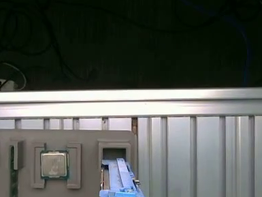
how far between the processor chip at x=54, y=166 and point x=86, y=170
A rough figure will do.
42 mm
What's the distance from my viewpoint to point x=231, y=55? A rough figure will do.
1255 mm
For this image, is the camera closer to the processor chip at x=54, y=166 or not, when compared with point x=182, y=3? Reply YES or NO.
YES
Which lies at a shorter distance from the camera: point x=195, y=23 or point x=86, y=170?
Point x=86, y=170
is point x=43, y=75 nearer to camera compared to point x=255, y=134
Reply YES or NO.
NO
